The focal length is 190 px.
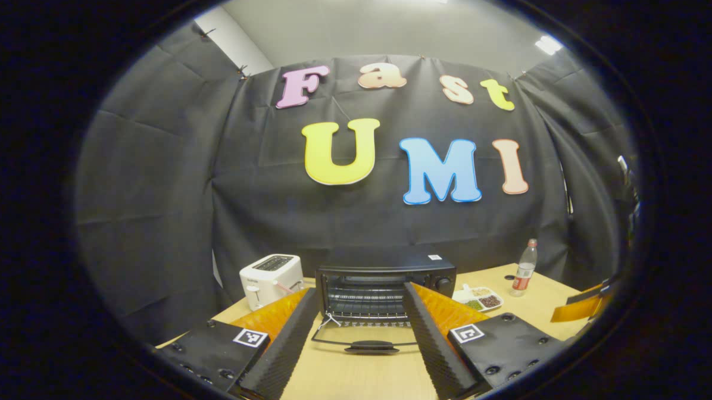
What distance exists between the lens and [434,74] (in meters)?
0.80

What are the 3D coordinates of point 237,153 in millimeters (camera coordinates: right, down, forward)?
(-636, -285, 859)

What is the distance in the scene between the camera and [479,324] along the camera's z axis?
0.06 m

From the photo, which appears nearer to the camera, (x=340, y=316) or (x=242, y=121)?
(x=340, y=316)

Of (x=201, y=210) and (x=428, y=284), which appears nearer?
(x=428, y=284)

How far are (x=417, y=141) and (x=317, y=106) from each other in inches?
21.66

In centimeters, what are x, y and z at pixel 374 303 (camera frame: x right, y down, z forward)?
(5.7, 35.3, 49.2)

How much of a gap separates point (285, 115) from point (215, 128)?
450mm

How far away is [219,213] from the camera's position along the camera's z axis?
0.82 meters

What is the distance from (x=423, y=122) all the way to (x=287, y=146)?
2.138ft

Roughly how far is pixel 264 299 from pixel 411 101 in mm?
1088

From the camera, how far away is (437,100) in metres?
0.79

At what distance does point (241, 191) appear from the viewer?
0.82 meters

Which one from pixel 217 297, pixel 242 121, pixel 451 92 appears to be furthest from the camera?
pixel 242 121

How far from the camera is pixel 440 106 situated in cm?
78.1

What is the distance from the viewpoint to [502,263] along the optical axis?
653 mm

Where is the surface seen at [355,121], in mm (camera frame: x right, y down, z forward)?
(-4, -410, 812)

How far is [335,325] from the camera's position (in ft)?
1.37

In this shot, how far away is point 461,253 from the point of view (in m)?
0.69

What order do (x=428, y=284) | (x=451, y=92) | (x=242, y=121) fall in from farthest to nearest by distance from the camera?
(x=242, y=121), (x=451, y=92), (x=428, y=284)

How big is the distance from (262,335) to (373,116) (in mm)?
926

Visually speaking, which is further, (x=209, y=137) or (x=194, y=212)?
(x=209, y=137)

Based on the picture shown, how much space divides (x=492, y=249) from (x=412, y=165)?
565 millimetres
